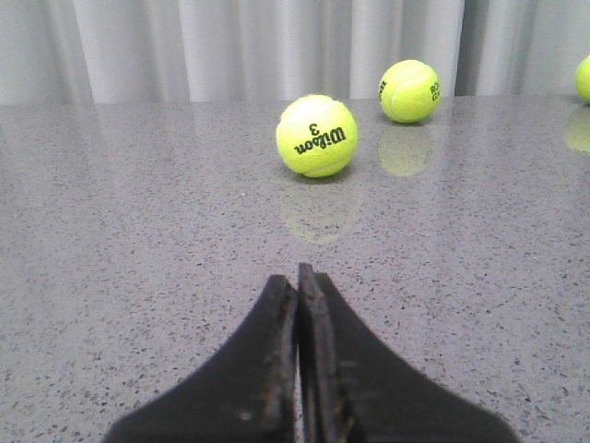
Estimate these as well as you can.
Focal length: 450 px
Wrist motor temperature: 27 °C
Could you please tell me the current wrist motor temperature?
The wrist motor temperature is 27 °C.
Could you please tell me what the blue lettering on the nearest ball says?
The lettering is black; it says "Wilson".
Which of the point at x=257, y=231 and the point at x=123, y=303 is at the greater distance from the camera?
the point at x=257, y=231
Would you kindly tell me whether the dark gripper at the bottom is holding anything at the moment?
No, the gripper doesn't appear to be holding anything.
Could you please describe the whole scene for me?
Several bright yellow-green tennis balls sit on a speckled, glossy grey surface, with one cut off at the right edge. A pale, vertically ridged backdrop stands behind them. The dark, blurry tip of what looks like a gripper reaches in from the bottom of the view.
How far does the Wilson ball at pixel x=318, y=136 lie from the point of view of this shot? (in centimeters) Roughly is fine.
about 36 centimeters
